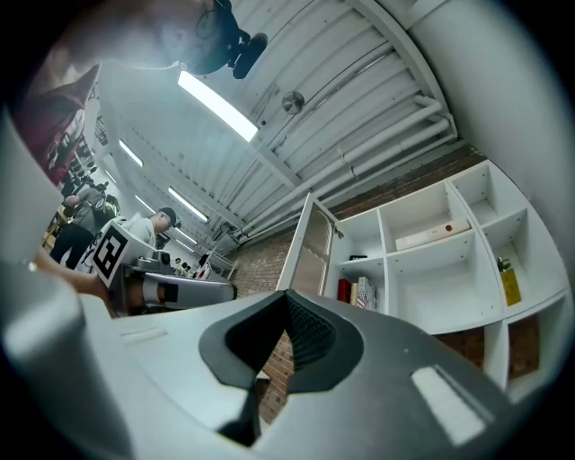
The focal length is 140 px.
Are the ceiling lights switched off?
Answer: No, they're lit.
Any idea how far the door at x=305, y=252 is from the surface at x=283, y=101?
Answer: 1.165 metres
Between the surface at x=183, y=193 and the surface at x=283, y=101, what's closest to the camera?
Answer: the surface at x=283, y=101
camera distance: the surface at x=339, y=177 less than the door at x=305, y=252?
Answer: no
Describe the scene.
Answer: A fisheye view looks past a gripper with dark, ridged fingers into an indoor workspace with a corrugated ceiling, pipes and long lights. A white shelving unit holding a few items stands on the right, near a brick wall. People are visible on the left, including one in a dark cap, and part of someone's head is close to the camera at the top.
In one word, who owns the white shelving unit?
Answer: Unknown
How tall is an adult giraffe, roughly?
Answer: About 4.5 to 5.5 metres
